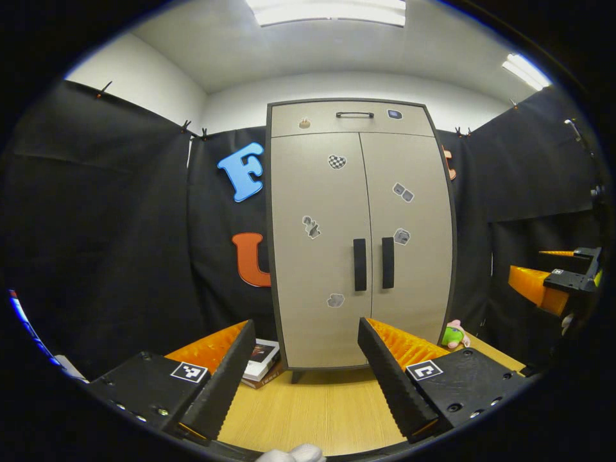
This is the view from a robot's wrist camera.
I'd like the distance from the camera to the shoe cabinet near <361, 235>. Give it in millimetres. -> 507 mm
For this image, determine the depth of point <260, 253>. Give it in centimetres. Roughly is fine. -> 101 cm
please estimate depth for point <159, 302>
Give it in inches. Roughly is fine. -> 27 in
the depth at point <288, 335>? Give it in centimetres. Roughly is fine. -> 51 cm
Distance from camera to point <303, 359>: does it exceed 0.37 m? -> yes
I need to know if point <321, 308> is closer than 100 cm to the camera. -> yes
